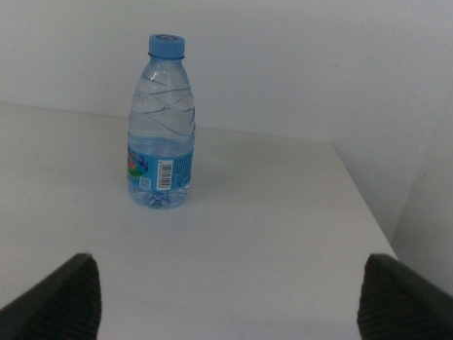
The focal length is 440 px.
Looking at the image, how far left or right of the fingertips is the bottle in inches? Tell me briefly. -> Roughly 2.0 in to the left.
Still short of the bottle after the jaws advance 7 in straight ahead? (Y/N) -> Y
